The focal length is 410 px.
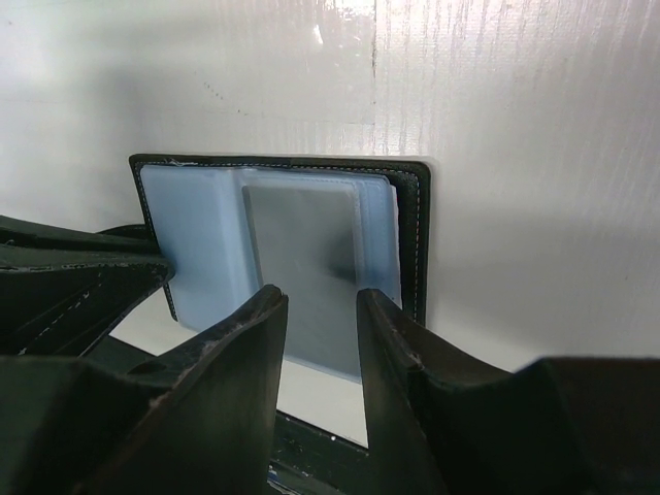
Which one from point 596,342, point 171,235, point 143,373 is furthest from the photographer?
point 171,235

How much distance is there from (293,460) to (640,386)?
0.847 ft

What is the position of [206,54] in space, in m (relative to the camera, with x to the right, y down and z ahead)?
(-0.051, -0.080, 0.169)

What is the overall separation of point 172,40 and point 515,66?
0.140 m

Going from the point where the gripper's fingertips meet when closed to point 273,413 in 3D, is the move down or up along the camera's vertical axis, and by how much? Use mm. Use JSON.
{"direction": "down", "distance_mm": 36}

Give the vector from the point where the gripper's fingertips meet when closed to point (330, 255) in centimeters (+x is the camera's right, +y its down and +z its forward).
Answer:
(0.4, -1.4, 1.7)

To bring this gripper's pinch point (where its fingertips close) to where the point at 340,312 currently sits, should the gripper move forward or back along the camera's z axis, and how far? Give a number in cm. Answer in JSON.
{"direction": "forward", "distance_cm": 2.6}

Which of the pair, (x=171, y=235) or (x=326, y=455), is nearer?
(x=171, y=235)

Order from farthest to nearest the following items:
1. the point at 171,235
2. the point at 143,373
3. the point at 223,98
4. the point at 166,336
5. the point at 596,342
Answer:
the point at 166,336 → the point at 171,235 → the point at 223,98 → the point at 596,342 → the point at 143,373

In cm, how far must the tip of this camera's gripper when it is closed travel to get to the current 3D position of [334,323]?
3.5

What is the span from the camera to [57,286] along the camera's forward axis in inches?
6.87

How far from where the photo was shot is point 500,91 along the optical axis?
4.90 inches

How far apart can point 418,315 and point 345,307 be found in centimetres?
3.1

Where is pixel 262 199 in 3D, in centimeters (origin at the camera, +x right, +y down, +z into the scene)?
(-2.8, -1.9, 17.5)

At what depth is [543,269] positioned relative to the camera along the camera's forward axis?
13.8cm

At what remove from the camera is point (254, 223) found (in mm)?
182

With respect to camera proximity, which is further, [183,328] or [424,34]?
[183,328]

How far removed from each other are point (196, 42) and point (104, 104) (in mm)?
74

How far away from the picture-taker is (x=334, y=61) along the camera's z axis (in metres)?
0.145

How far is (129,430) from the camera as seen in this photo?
0.041m

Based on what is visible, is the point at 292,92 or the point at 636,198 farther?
the point at 292,92

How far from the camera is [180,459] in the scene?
0.055 m

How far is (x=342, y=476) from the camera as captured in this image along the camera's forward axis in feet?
0.771

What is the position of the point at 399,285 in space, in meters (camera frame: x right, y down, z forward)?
(0.028, 0.016, 0.158)

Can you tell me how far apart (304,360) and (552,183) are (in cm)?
13.3

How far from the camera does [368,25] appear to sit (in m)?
0.135

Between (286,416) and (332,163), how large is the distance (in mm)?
158
